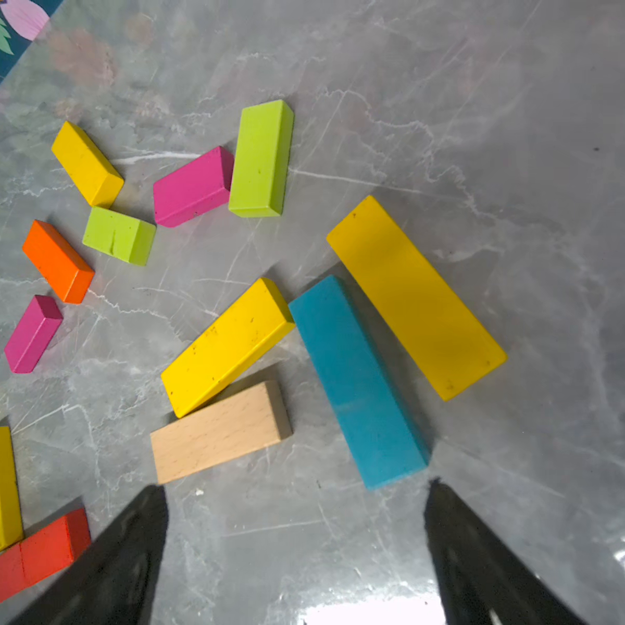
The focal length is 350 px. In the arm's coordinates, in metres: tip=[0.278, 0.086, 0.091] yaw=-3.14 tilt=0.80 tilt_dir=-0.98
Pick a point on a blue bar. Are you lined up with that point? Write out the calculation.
Blue bar: pixel (357, 378)
Spot straight below the gripper: (360, 455)
Gap right in the picture ≈ -0.001 m
Gap up in the picture ≈ 0.031 m
Picture right, in the arm's axes = (cos(yaw), sin(yaw)) = (cos(-3.14), sin(-3.14)) = (-1.000, -0.002)
Picture up, in the arm's axes = (-sin(yaw), cos(yaw)) = (0.002, -1.000)
Move = gap right * picture right + gap up * picture up = -0.001 * (-1.000, -0.002) + 0.031 * (0.002, -1.000) = (0.001, -0.031) m
Goal = tip + move = (0.278, 0.086) + (0.001, -0.031) = (0.279, 0.055) m
Distance to move = sqrt(0.001^2 + (-0.031)^2) = 0.031 m
Lined up (within 0.02 m)? 0.031 >= 0.02, so no
